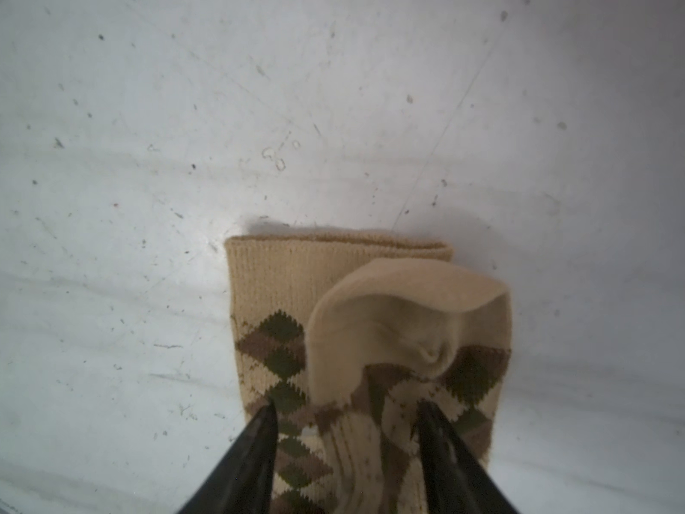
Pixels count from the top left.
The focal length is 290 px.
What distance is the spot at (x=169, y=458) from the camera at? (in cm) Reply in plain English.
The spot at (x=169, y=458) lies at roughly 13.9 centimetres from the camera.
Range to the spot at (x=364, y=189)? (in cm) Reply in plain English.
In camera coordinates, the spot at (x=364, y=189) has a depth of 9.1 centimetres.
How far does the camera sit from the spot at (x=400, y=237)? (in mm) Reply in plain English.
In camera coordinates, the spot at (x=400, y=237) has a depth of 92 millimetres.
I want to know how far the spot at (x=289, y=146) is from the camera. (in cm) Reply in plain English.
Relative to the camera, the spot at (x=289, y=146) sits at a depth of 9.1 centimetres.
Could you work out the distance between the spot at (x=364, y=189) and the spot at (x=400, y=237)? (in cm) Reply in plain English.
A string stretched from the spot at (x=364, y=189) to the spot at (x=400, y=237) would measure 1.9 centimetres.
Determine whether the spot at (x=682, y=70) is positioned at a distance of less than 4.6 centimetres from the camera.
No.
